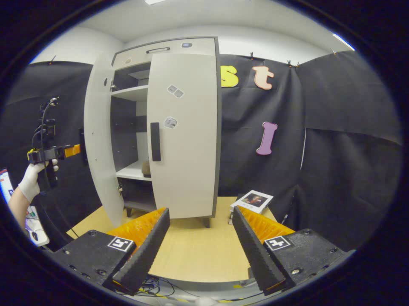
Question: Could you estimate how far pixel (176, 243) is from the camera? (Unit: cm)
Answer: Maybe 48.3 cm.

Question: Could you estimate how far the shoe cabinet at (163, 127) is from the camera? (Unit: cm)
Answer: Maybe 44.3 cm.

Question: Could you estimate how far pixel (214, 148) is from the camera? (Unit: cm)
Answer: Maybe 50.6 cm.

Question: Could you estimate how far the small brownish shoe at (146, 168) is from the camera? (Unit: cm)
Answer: Maybe 56.9 cm.

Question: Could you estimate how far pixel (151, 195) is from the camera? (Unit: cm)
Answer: Maybe 70.4 cm.

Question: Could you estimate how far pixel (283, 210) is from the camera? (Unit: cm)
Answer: Maybe 116.1 cm.

